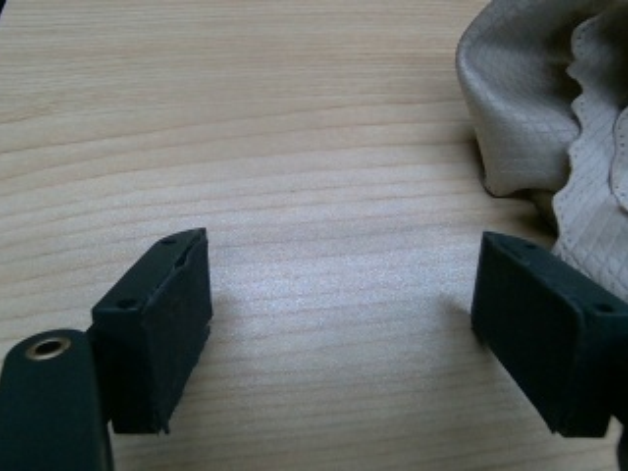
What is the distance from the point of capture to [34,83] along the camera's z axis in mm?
169

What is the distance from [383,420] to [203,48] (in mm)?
162

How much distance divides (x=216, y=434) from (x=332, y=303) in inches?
1.90

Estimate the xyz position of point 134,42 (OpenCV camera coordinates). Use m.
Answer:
(-0.078, -0.084, 0.183)

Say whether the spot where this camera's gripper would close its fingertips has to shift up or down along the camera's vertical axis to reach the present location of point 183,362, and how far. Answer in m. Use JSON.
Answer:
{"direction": "down", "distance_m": 0.017}

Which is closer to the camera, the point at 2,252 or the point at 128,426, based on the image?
the point at 128,426

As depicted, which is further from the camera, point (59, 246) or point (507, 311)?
point (59, 246)

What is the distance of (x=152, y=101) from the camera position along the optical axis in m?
0.17

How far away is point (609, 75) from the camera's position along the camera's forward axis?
131mm

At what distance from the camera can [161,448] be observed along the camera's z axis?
0.358ft

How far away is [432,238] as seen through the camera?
5.57 inches

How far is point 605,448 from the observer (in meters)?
0.10

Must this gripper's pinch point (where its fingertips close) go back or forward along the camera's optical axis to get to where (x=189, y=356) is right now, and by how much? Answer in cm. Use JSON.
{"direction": "back", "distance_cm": 3.0}

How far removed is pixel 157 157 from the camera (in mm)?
153

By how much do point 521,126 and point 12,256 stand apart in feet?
0.54

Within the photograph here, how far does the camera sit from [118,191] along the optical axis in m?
0.15

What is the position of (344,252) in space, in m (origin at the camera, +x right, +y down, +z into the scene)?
(0.010, 0.005, 0.138)

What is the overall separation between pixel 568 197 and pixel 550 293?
0.225 feet

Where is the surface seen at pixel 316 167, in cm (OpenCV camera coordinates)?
(0.1, -2.4, 15.3)

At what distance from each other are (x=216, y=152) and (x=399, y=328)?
8.9 cm

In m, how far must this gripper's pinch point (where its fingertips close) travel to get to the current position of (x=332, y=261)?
0.02

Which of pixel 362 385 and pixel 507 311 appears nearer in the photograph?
pixel 507 311

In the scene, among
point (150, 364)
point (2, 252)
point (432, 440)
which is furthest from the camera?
point (2, 252)

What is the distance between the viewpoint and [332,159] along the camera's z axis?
15.5cm

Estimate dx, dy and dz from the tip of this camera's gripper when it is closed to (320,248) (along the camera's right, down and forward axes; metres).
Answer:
(-0.004, -0.003, 0.024)

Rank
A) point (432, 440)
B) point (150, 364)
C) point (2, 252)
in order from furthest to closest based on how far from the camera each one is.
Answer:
point (2, 252) → point (432, 440) → point (150, 364)
